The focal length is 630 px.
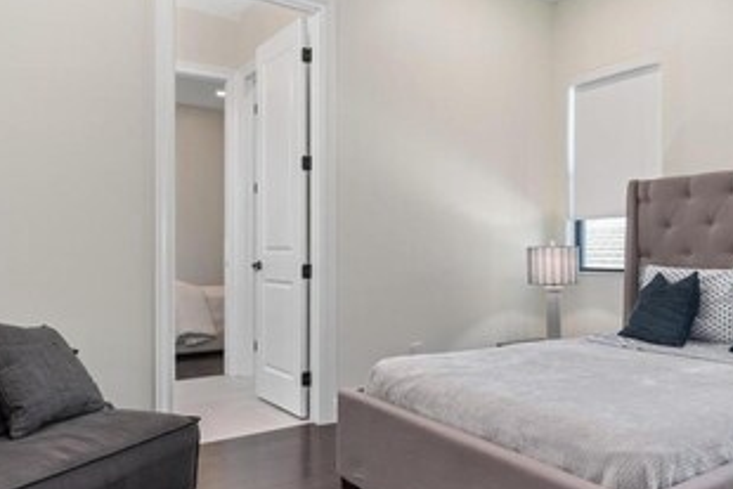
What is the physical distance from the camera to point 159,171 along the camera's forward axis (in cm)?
349

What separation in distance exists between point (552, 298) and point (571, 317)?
0.51 m

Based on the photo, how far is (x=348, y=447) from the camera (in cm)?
272

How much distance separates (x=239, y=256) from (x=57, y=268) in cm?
266

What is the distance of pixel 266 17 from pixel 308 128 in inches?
66.7

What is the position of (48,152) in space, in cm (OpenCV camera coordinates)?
(-139, -41, 328)

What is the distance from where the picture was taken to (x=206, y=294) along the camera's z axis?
6.91 m

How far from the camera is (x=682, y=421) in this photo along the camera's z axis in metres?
1.63

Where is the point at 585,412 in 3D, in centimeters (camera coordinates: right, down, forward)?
(66, 50, 178)

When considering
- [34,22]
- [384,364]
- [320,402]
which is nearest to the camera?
[384,364]

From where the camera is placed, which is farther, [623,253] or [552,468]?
[623,253]

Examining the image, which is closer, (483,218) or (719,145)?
(719,145)

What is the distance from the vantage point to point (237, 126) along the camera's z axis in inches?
234

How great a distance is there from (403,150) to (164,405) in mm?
2043

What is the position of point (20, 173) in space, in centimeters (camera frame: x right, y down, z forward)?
(-148, -31, 323)

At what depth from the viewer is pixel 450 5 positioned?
173 inches

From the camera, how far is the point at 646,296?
3204mm

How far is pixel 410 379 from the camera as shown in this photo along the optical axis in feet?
8.14

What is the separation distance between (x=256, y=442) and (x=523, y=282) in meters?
2.22

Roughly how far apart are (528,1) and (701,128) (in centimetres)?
181

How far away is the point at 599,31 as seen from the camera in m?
4.39

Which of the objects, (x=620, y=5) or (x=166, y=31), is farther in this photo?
(x=620, y=5)

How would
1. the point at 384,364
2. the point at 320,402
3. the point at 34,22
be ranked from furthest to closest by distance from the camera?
the point at 320,402
the point at 34,22
the point at 384,364
